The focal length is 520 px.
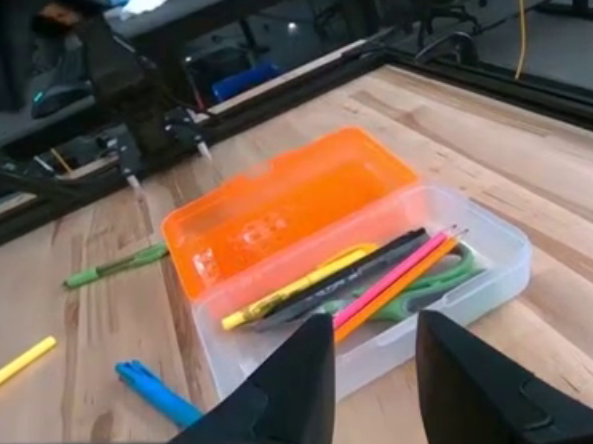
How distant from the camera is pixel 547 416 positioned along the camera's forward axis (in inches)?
2.34

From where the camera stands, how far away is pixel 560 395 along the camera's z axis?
0.07 m

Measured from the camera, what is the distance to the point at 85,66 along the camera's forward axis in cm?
66.0

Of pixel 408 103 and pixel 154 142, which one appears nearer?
pixel 408 103

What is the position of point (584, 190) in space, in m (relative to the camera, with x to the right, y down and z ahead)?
(0.227, -0.025, 0.396)

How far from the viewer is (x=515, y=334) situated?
0.31 meters

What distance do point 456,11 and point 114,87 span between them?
343.5 centimetres

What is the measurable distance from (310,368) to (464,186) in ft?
1.37

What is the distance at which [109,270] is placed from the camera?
0.55 m

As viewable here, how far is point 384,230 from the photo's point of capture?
16.57 inches

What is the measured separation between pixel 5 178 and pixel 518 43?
317.8cm

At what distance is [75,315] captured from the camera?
1.666 feet

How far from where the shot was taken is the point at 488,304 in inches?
12.58

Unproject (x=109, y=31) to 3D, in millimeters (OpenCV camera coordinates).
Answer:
(-228, -233, 651)

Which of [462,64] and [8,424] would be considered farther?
[462,64]

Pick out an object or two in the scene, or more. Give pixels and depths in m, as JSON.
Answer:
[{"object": "supply box", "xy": [346, 259], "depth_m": 0.411}]

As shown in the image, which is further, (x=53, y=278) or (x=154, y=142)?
(x=154, y=142)

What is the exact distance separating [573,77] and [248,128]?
2359 millimetres
